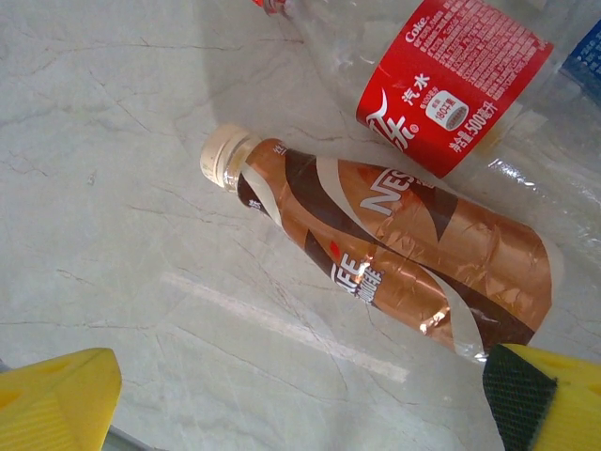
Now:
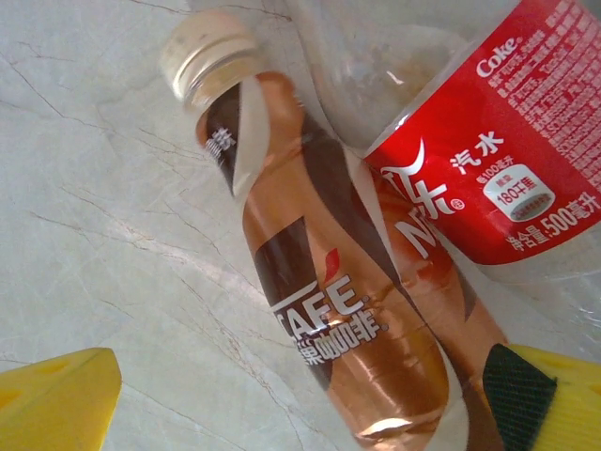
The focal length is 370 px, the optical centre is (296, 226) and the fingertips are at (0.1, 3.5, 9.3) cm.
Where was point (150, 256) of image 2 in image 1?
[213, 226]
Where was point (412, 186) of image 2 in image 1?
[386, 124]
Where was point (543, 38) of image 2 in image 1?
[442, 14]
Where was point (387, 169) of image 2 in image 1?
[369, 117]
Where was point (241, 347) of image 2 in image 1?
[286, 294]
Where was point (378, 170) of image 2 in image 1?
[365, 121]
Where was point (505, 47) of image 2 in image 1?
[420, 23]
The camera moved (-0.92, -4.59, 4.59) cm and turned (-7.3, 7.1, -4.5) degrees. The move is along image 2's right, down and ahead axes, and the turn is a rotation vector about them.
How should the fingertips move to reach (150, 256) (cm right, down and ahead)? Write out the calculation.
Same point in image 1: (213, 226)
Lens distortion: small
Corrected for the turn = (213, 226) rotated by (7.3, -7.1, 4.5) degrees = (164, 169)
Parallax in y = 169 - 256 = -87 px
Pixels from centre = 169 - 226 = -57 px
Depth = (focal length × move down - pixels from centre × move ahead) / parallax = (370 × (-4.59) - (-57) × 4.59) / (-87) = (-1698.3 - (-261.63)) / (-87) = -1436.67 / (-87) = 16.5 cm
Right of the camera = (x - centre x) × depth / focal length = (150 - 296) × 16.5 / 370 = -6.5 cm
Down from the camera = (y - centre y) × depth / focal length = (256 - 226) × 16.5 / 370 = 1.3 cm
Offset = (right, down, depth) - fingertips = (-6.5, 1.3, 16.5) - (0.1, 3.5, 9.3) = (-6.6, -2.2, 7.2) cm
Would closing now pinch that exact spot? no
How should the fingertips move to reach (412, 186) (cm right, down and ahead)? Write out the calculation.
Same point in image 1: (386, 124)
Lens distortion: small
Corrected for the turn = (386, 124) rotated by (7.3, -7.1, 4.5) degrees = (351, 80)
Parallax in y = 80 - 186 = -106 px
Pixels from centre = 80 - 226 = -146 px
Depth = (focal length × move down - pixels from centre × move ahead) / parallax = (370 × (-4.59) - (-146) × 4.59) / (-106) = (-1698.3 - (-670.14)) / (-106) = -1028.16 / (-106) = 9.7 cm
Right of the camera = (x - centre x) × depth / focal length = (412 - 296) × 9.7 / 370 = 3.0 cm
Down from the camera = (y - centre y) × depth / focal length = (186 - 226) × 9.7 / 370 = -1.0 cm
Offset = (right, down, depth) - fingertips = (3.0, -1.0, 9.7) - (0.1, 3.5, 9.3) = (2.9, -4.5, 0.4) cm
Would closing now pinch that exact spot? no
